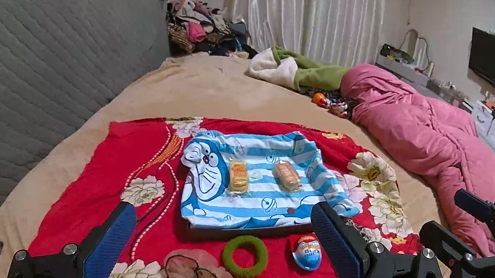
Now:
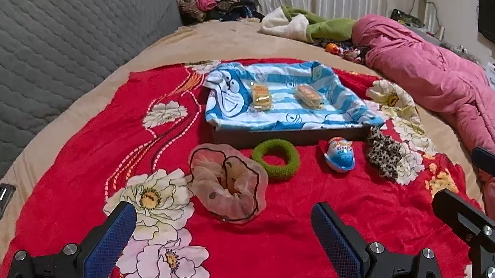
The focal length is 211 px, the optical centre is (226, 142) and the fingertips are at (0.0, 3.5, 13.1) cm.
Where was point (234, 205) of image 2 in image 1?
out of view
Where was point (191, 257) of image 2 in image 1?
out of view
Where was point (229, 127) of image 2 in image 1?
[203, 227]
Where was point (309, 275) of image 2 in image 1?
out of view
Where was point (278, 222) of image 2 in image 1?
out of view
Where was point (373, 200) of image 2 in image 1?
out of view
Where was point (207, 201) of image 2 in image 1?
out of view
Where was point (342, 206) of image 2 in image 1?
out of view
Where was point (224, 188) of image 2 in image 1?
out of view
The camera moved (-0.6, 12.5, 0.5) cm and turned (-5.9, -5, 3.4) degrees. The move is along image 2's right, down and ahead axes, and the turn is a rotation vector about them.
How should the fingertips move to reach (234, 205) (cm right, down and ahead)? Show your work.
In image 1: out of view, so can't triangulate
Depth ≈ 23.1 cm
Right of the camera ≈ 0.9 cm
Down from the camera ≈ 7.1 cm
Offset = (right, down, depth) − fingertips = (0.9, 7.1, 23.1) − (0.0, 3.5, 13.1) = (0.9, 3.6, 10.0) cm
If I closed now, would that point be between the fingertips? no
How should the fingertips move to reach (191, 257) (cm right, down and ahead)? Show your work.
In image 1: out of view, so can't triangulate
Depth ≈ 19.8 cm
Right of the camera ≈ -3.6 cm
Down from the camera ≈ 12.2 cm
Offset = (right, down, depth) − fingertips = (-3.6, 12.2, 19.8) − (0.0, 3.5, 13.1) = (-3.6, 8.7, 6.7) cm
If I closed now, would that point be between the fingertips? no
